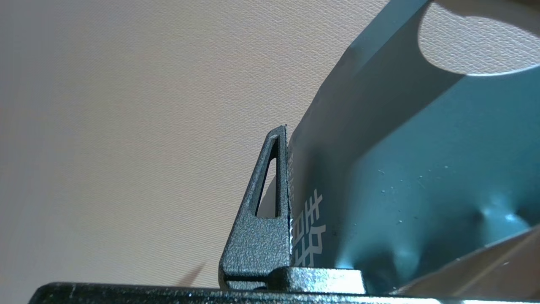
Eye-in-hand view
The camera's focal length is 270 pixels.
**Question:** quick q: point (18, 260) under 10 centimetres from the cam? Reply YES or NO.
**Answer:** NO.

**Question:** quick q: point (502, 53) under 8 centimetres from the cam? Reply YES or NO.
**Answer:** NO.

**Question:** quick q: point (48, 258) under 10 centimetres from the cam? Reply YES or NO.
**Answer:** NO.

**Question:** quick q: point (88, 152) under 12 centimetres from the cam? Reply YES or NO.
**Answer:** NO.

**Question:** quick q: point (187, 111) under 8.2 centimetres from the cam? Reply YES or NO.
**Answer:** NO.

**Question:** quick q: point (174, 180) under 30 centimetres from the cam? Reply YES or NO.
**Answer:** YES.

